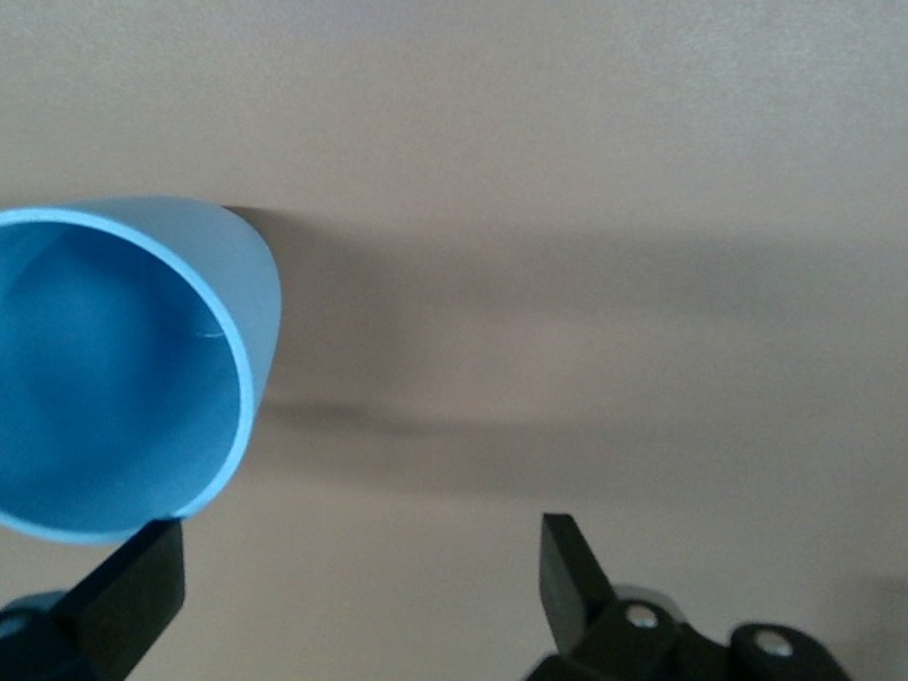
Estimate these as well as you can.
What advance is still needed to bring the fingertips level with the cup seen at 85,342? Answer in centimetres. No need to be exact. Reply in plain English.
Only counting the approach direction, the cup seen at 85,342 is forward of the fingertip plane by 3 cm.
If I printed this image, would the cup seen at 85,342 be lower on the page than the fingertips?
No.
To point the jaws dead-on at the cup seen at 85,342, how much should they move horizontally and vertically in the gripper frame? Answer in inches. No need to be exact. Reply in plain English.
In gripper coordinates, pointing the fingers straight at the cup seen at 85,342 calls for a shift of 4 in left and 2 in up.
